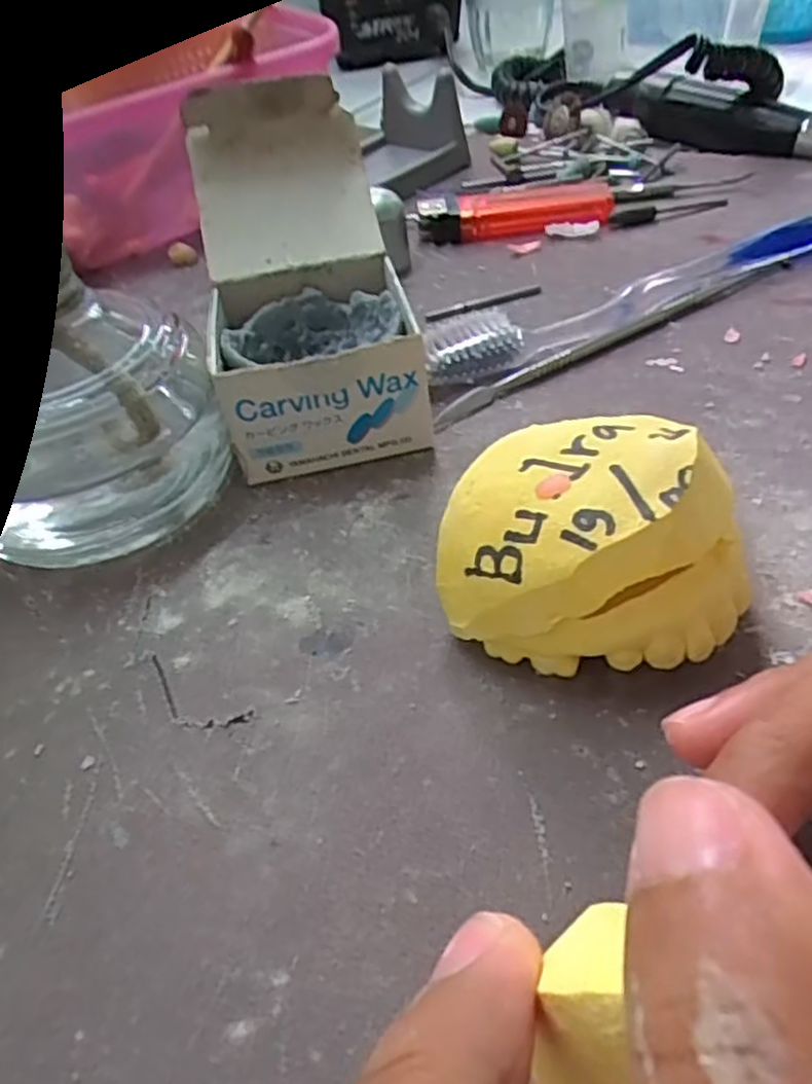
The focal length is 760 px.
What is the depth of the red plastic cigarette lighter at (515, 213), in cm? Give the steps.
Opposite edges: (417, 222), (616, 205)
Real span ≈ 8.3 cm
Span in the image = √((616 − 417)² + (222 − 205)²) = 200 px
Depth = focal length × real span ÷ span in the image = 760 × 8.3 ÷ 200 = 31.5 cm
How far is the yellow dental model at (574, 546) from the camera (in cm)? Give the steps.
Opposite edges: (436, 546), (744, 546)
Real span ≈ 6.4 cm
Span in the image = 744 − 436 = 308 px
Depth = focal length × real span ÷ span in the image = 760 × 6.4 ÷ 308 = 15.8 cm
